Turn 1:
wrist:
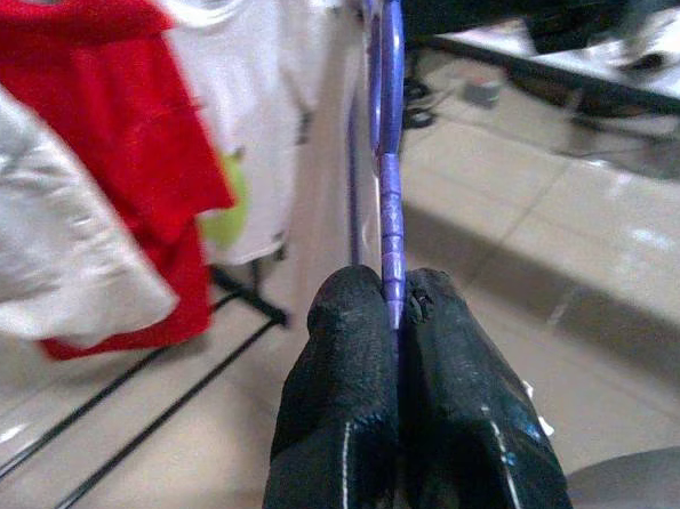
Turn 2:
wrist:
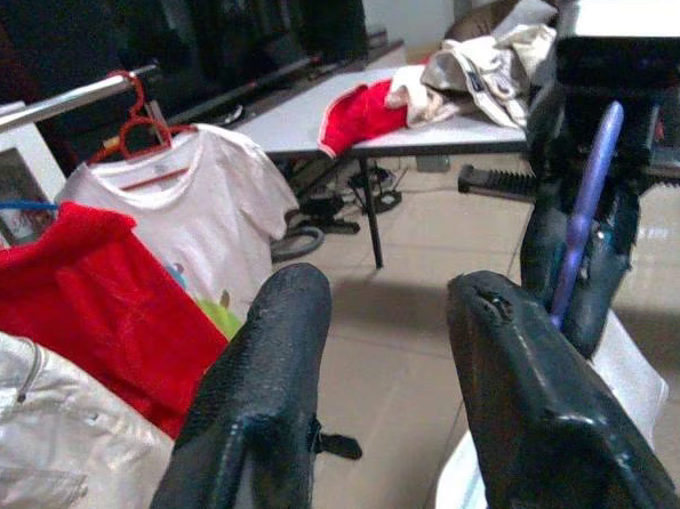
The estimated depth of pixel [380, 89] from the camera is 922 mm.
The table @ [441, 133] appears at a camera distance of 807 mm.
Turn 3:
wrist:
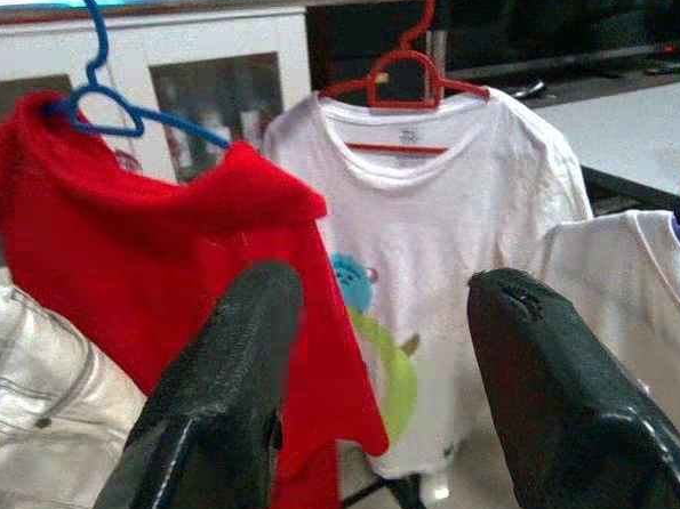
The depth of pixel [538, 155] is 509 mm.
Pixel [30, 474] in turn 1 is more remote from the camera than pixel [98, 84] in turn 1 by 325 mm.
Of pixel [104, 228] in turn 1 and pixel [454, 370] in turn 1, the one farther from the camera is pixel [104, 228] in turn 1.
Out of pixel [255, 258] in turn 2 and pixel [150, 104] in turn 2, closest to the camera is pixel [150, 104] in turn 2.
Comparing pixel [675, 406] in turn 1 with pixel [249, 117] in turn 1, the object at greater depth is pixel [675, 406] in turn 1.
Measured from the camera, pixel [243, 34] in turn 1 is 758 mm away.
